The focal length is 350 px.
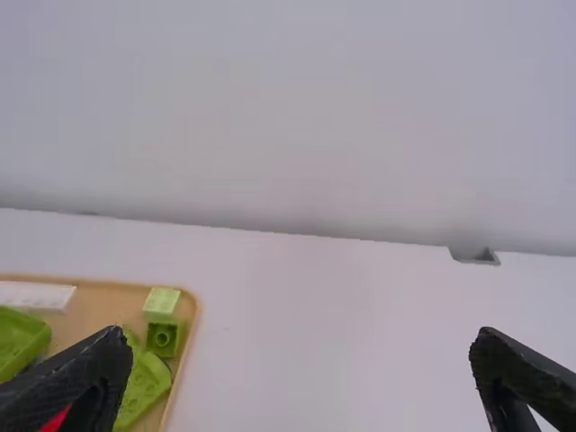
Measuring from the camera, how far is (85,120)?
17.72 inches

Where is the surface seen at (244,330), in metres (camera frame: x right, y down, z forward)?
(-0.055, 0.119, 0.374)

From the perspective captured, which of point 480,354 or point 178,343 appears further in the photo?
point 178,343

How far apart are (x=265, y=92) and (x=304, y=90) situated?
0.156 feet

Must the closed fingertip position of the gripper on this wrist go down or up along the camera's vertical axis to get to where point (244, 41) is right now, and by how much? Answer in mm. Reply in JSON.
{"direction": "up", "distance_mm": 233}

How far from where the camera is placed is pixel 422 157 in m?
0.458

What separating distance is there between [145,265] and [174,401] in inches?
7.30

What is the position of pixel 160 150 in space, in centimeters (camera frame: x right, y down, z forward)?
(-18.2, -9.2, 47.1)

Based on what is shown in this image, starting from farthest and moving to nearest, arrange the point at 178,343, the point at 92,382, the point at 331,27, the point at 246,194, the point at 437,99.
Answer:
the point at 246,194 > the point at 437,99 > the point at 331,27 > the point at 178,343 > the point at 92,382

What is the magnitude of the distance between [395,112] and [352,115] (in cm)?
5.2

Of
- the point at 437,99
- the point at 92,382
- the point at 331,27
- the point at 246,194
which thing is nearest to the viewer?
the point at 92,382

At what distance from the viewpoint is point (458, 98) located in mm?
411

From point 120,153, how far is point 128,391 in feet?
1.032

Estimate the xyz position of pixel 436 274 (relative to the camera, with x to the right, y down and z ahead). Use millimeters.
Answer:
(186, 72, 462)

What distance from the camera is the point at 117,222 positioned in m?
0.502

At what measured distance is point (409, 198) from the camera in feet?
1.622

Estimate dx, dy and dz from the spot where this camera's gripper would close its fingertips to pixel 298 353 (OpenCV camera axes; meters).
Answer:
(0.002, 0.102, 0.263)

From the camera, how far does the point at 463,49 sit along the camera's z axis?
0.381 m

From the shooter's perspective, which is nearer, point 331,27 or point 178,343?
point 178,343

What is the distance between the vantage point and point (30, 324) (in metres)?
0.311

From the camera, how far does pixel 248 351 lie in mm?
355

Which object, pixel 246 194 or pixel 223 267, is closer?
pixel 223 267

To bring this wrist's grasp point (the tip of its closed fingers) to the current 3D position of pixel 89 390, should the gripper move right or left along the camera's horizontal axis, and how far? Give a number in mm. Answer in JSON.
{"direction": "left", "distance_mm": 47}

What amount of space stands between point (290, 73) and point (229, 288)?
262 mm

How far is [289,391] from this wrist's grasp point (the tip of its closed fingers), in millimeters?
263

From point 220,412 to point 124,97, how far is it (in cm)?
37.3

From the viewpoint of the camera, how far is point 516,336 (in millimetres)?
391
